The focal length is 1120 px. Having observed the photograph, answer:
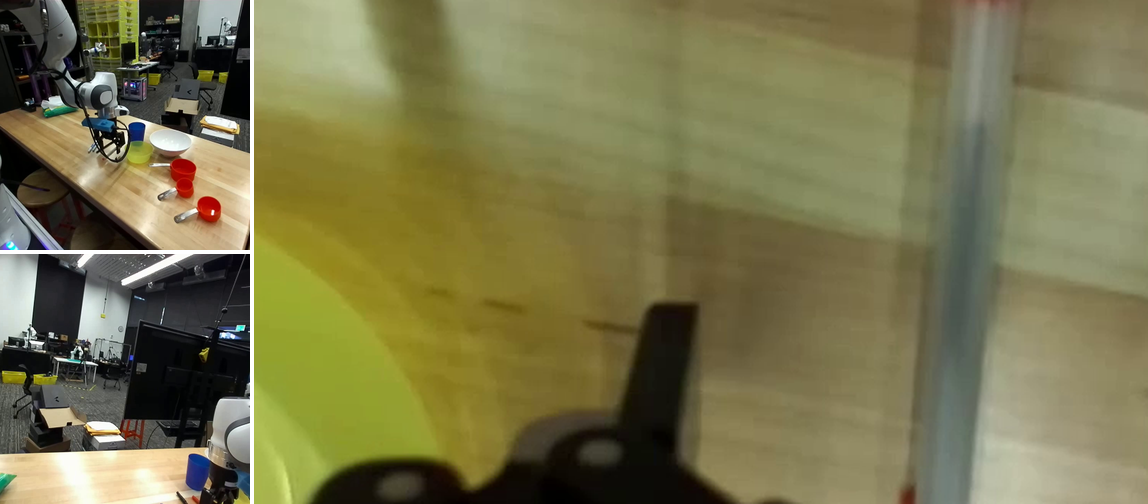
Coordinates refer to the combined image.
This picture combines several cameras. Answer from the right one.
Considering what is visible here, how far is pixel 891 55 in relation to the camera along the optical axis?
0.158m

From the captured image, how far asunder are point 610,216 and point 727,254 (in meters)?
0.018

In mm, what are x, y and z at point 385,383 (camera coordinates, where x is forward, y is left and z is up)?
(173, 46, -20)

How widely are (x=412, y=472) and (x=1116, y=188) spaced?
0.104 meters

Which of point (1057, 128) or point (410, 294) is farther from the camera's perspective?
point (410, 294)

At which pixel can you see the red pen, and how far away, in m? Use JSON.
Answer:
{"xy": [966, 249], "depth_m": 0.162}

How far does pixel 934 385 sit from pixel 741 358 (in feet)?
0.098

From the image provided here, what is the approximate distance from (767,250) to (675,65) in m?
0.031

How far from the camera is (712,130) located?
6.47 inches

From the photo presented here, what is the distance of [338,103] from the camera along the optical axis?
171mm

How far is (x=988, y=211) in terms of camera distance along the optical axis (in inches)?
6.31

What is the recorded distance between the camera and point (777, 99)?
16.2cm

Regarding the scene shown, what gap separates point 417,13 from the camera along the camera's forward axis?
165 mm

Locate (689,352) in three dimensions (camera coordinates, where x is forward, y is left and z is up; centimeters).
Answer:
(14.0, 0.1, -1.2)

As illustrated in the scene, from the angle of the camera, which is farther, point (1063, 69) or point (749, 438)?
point (749, 438)

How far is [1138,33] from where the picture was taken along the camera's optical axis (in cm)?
15.2

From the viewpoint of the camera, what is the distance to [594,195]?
170 mm
